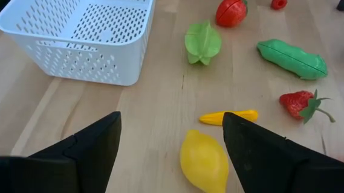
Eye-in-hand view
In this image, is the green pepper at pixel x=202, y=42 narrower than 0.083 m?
yes
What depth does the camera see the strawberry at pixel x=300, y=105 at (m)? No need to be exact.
0.22
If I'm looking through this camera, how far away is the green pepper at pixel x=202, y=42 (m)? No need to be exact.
0.25
